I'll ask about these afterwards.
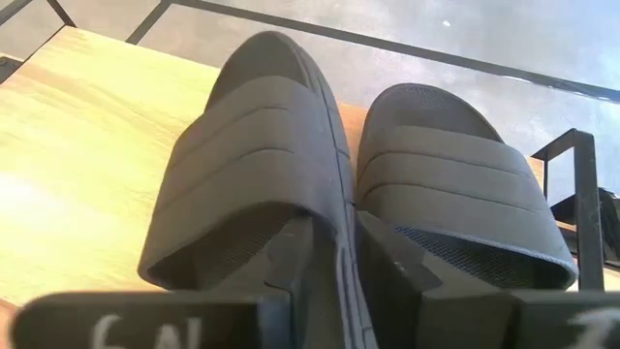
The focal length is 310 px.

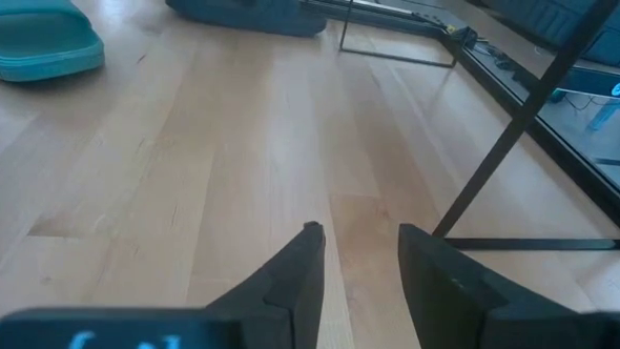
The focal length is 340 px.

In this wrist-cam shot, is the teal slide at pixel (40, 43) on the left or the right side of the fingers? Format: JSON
{"estimate": "left"}
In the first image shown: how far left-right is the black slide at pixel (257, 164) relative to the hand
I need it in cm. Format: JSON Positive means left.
{"left_cm": 3.0}
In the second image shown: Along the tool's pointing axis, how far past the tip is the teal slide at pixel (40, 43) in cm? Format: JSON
{"estimate_cm": 23.1}
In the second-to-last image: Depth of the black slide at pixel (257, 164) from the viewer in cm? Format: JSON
{"estimate_cm": 11.3}
